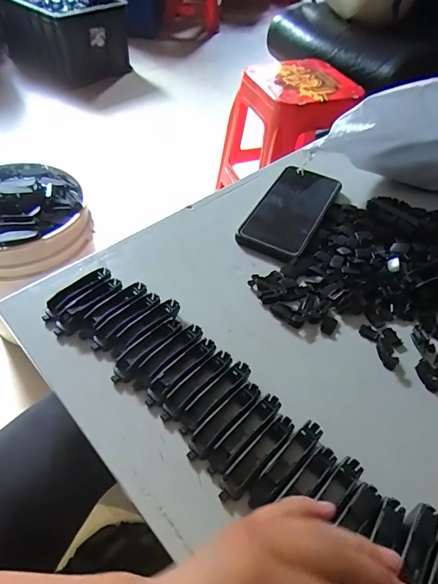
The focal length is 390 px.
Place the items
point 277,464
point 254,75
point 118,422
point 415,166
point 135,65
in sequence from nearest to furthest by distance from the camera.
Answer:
1. point 277,464
2. point 118,422
3. point 415,166
4. point 254,75
5. point 135,65

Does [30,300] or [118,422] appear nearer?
[118,422]

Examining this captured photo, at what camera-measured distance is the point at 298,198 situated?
52.0cm

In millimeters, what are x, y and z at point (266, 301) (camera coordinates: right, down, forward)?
(48, 10, 393)

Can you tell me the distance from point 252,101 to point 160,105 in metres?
1.327

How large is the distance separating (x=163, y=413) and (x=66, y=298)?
14.4 centimetres

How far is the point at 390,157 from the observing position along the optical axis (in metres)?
0.508

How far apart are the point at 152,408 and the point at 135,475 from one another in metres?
0.051

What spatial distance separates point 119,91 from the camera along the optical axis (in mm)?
2067

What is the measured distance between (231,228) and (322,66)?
0.966 m

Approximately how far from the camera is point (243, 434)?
0.975 ft

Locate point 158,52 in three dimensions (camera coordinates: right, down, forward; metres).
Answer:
(-0.334, -1.322, 2.158)

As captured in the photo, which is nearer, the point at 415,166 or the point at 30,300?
the point at 30,300

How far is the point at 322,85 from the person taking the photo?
1102mm

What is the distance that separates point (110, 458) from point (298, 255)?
0.274m

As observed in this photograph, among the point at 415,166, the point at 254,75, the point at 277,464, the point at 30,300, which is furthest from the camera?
the point at 254,75

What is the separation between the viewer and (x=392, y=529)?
10.28 inches

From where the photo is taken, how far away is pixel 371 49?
1075 millimetres

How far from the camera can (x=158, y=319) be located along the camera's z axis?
35.8cm

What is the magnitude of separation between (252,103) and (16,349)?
38.21 inches

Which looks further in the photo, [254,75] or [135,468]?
[254,75]

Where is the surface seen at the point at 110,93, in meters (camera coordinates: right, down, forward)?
(-0.568, -1.032, 2.041)

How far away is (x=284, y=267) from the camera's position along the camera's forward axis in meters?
0.426
